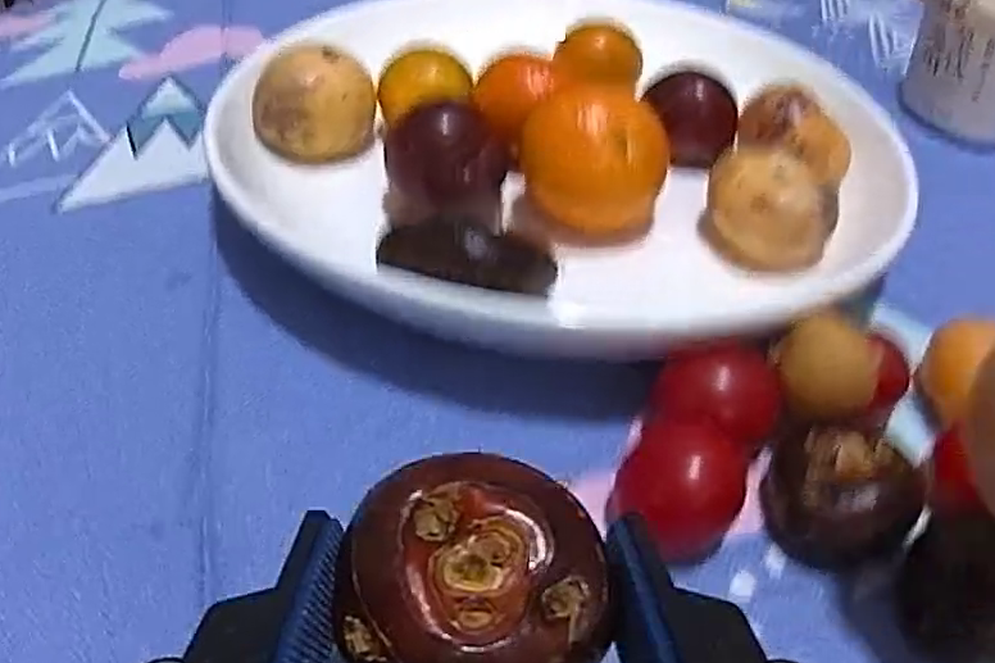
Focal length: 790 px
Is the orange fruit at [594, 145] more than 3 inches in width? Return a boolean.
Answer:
false
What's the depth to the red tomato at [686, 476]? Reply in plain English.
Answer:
The depth at the red tomato at [686, 476] is 6 inches.
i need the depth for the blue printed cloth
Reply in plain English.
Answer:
The estimated depth of the blue printed cloth from the camera is 8 inches.
